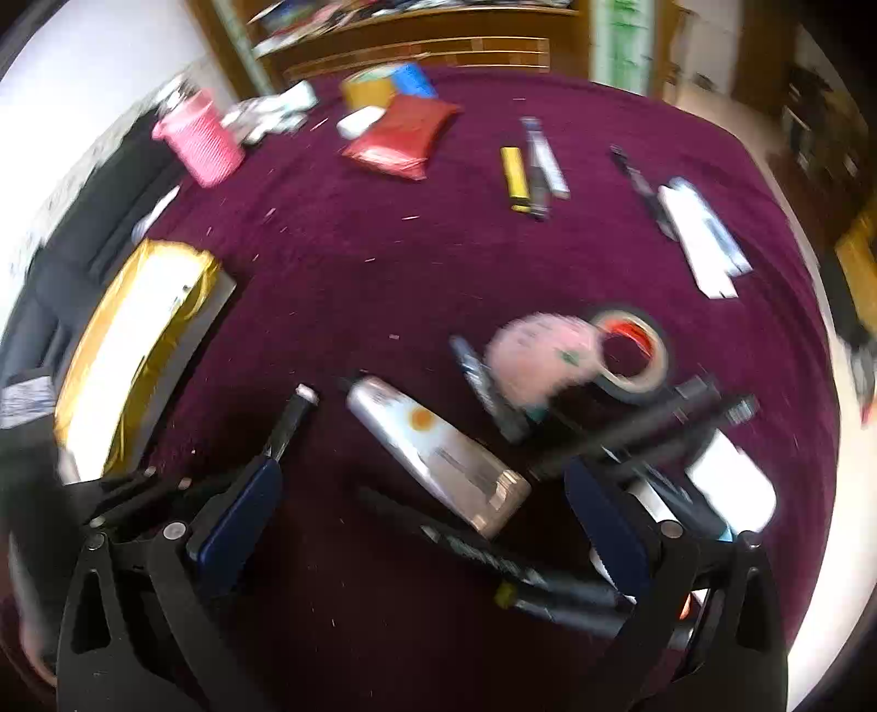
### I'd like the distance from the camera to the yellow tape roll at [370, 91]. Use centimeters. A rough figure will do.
35 cm or so.

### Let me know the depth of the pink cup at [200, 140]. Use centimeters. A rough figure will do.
31 cm.

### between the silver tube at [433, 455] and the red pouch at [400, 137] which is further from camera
The red pouch is the more distant one.

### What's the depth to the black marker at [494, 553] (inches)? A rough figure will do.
Maybe 5 in.

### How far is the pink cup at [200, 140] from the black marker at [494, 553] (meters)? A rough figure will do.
About 0.54 m, straight-line.

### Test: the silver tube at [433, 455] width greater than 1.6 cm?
Yes

